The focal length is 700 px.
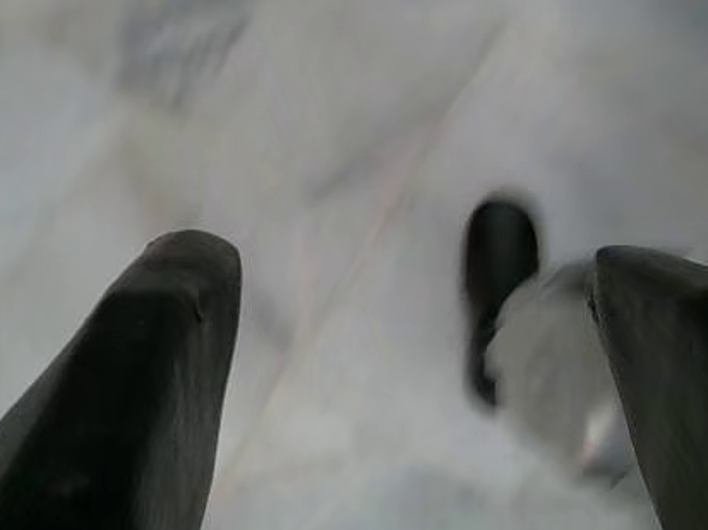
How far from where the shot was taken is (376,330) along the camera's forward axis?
0.625m

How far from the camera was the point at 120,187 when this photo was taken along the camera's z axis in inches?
25.92

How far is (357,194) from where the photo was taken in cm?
63.8

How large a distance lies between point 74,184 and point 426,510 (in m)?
0.452

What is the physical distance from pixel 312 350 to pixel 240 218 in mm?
140

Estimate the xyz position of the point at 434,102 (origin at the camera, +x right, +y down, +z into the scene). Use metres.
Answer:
(0.074, -0.150, 0.625)

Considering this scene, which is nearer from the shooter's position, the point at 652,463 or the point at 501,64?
the point at 652,463

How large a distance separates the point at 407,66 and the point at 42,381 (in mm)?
600

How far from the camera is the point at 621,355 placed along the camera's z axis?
0.305 ft

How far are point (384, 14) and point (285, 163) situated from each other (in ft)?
0.546

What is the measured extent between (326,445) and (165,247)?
0.576 meters

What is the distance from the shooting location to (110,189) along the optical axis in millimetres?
661

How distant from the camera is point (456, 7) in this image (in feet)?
2.029

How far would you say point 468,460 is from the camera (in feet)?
2.064

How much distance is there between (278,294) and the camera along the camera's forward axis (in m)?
0.645

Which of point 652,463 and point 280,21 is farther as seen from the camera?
point 280,21

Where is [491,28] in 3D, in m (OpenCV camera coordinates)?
(0.126, -0.217, 0.618)

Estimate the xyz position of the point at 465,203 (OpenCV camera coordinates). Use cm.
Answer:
(9.9, -5.5, 60.9)

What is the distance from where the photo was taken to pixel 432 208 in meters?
0.612

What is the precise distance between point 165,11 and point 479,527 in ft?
1.844

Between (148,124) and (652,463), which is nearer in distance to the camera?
(652,463)
